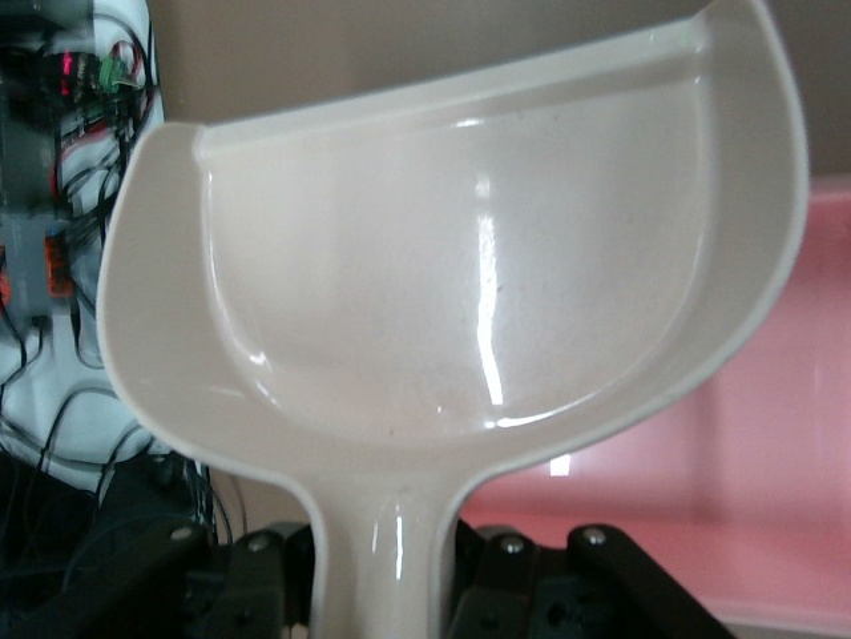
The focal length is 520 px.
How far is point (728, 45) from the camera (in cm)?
14.3
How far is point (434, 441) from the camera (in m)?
0.156
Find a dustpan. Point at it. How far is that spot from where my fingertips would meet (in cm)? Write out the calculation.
Where the fingertips would meet: at (397, 520), depth ≈ 16.4 cm
Dustpan: at (376, 302), depth ≈ 17.6 cm
Ahead = object depth - fingertip depth = 17.6 - 16.4 = 1.2 cm
Right of the fingertips ≈ -0.8 cm
Down from the fingertips ≈ -7.0 cm
Total distance = √(ahead² + right² + down²) = √(1.2² + (-0.8)² + (-7.0)²) = 7.1 cm
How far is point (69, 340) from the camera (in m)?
0.515
